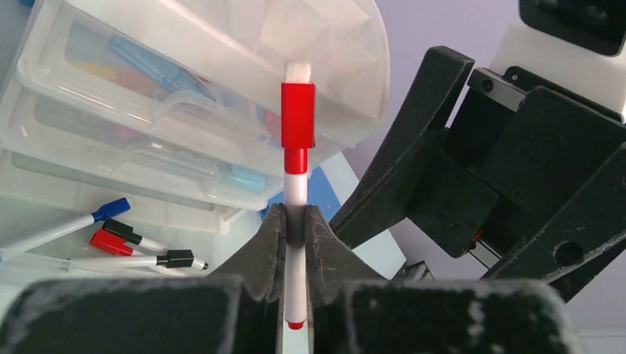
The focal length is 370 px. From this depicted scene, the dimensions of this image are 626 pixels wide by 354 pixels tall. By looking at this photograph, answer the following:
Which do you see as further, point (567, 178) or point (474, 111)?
point (474, 111)

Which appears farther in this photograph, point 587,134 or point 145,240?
point 145,240

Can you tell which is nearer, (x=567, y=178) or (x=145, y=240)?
(x=567, y=178)

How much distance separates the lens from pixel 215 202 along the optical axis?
0.347 metres

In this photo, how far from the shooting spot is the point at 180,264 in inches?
13.04

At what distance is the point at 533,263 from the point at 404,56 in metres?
0.612

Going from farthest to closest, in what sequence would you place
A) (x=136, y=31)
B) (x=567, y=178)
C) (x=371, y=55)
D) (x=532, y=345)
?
(x=371, y=55)
(x=136, y=31)
(x=567, y=178)
(x=532, y=345)

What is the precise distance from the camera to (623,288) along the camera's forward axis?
1.936ft

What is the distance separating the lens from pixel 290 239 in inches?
4.12

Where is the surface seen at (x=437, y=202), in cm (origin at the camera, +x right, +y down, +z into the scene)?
(6.8, 1.4, 20.2)

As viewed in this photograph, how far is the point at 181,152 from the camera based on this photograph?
0.295 m

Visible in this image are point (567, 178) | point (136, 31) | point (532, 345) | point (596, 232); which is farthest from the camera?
point (136, 31)

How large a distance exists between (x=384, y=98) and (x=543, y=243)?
19.7cm

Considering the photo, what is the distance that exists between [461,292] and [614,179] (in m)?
0.129

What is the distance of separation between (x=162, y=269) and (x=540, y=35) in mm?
326

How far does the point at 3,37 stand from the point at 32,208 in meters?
0.183

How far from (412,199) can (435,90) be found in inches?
2.63

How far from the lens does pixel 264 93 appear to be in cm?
23.8

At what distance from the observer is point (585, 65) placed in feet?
0.481

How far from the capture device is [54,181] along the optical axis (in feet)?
1.011

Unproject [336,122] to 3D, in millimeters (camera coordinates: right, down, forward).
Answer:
(18, -44, 293)

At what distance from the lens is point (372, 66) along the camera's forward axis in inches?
12.31

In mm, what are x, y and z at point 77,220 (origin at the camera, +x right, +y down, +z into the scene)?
(-194, 36, 295)
